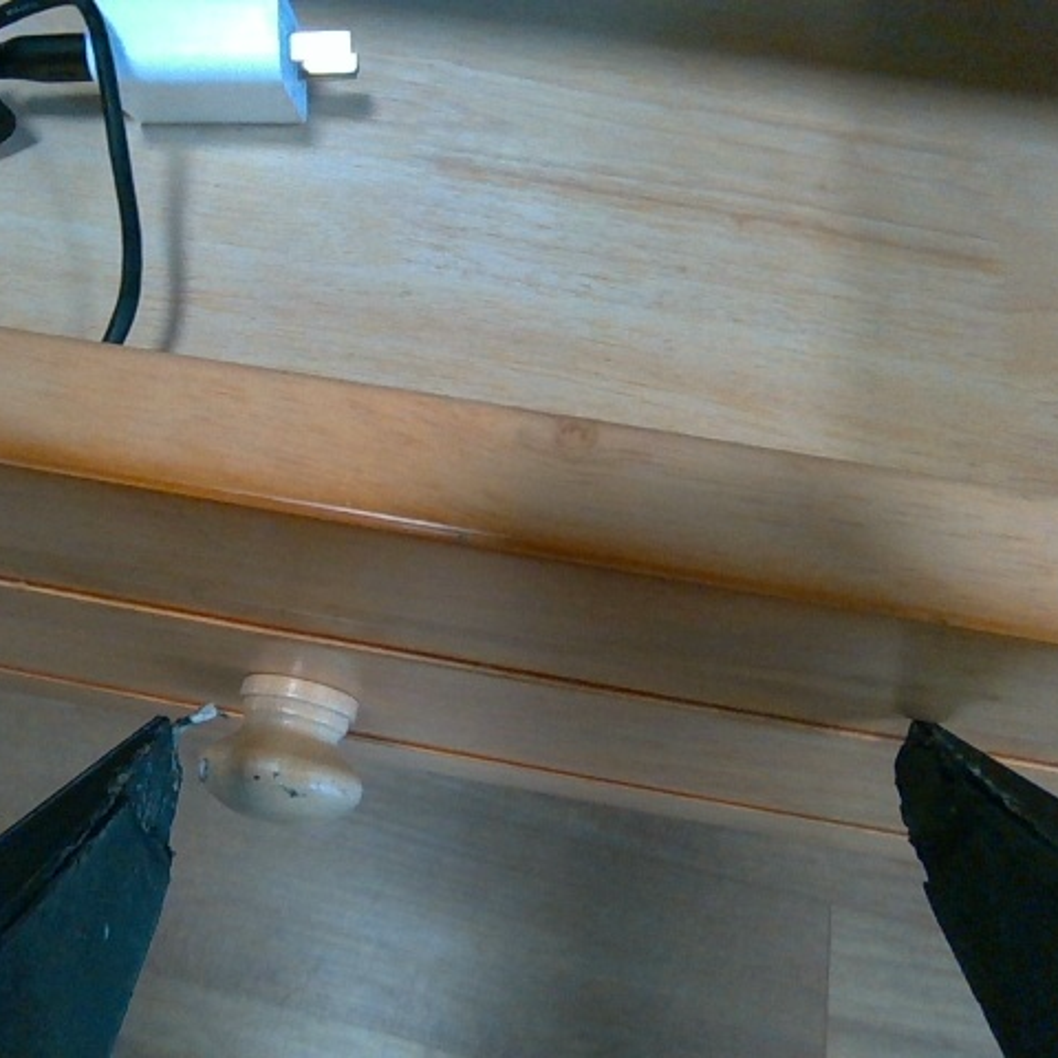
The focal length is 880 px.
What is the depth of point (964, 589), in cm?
7.8
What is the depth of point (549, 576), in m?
0.077
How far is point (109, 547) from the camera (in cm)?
8.8
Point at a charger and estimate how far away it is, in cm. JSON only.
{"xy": [199, 54], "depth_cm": 19.0}
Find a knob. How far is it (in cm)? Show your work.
Position in the image: (281, 752)
Opposite edges: (281, 675), (281, 821)
Apparent span = 821 − 675 = 146 px
Physical span ≈ 1.9 cm
Depth = focal length × physical span / apparent span = 880 × 1.9 / 146 = 11.5 cm
